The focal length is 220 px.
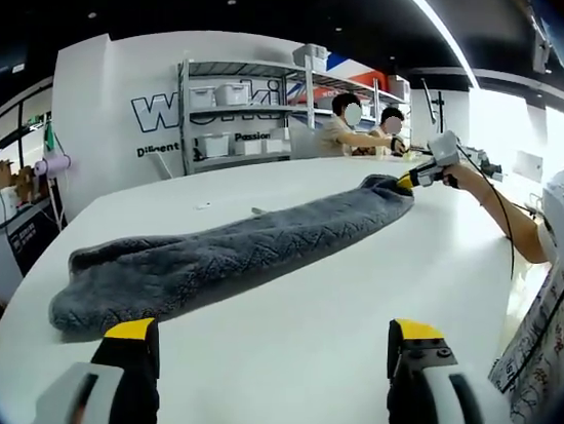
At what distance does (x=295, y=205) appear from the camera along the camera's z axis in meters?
0.477

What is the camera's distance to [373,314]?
17.6 cm

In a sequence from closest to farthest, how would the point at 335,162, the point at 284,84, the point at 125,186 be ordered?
the point at 335,162 → the point at 125,186 → the point at 284,84

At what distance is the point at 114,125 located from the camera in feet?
5.950

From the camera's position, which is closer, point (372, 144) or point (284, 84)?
point (372, 144)

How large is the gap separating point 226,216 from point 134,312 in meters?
0.289

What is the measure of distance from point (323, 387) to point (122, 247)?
0.973ft

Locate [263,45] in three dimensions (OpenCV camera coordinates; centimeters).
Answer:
(-28.9, -254.8, 259.1)

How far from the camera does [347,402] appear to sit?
98 millimetres

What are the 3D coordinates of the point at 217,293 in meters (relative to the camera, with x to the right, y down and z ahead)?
(-0.066, 0.083, 0.206)

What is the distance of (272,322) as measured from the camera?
177 millimetres

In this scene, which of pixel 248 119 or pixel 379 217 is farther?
pixel 248 119

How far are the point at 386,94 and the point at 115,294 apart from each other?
462.4cm

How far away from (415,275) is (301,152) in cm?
192.9

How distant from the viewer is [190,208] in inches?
19.50

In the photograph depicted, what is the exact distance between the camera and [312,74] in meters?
2.551

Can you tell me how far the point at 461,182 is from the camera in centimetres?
37.0

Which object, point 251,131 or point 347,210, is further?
point 251,131

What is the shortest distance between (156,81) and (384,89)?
15.608 ft

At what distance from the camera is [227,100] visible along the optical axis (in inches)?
76.91

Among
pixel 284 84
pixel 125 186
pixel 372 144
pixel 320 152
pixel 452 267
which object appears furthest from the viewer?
pixel 284 84

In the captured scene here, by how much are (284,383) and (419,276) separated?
0.201m

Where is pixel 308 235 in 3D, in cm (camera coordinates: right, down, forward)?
(3.3, 3.0, 27.5)
